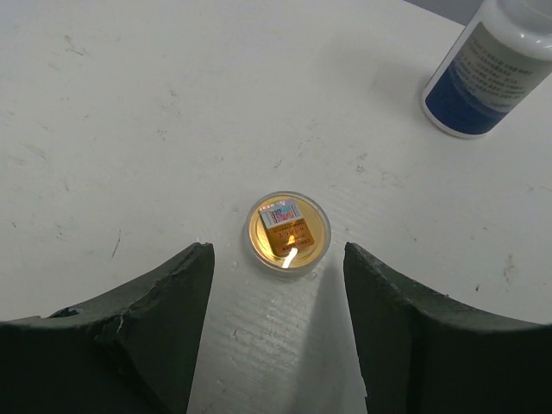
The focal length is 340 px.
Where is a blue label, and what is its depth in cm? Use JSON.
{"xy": [487, 70], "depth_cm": 17.4}
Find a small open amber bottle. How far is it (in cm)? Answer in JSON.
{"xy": [289, 231], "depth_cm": 15.4}
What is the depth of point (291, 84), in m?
0.212
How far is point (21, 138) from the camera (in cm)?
16.8
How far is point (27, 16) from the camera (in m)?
0.206
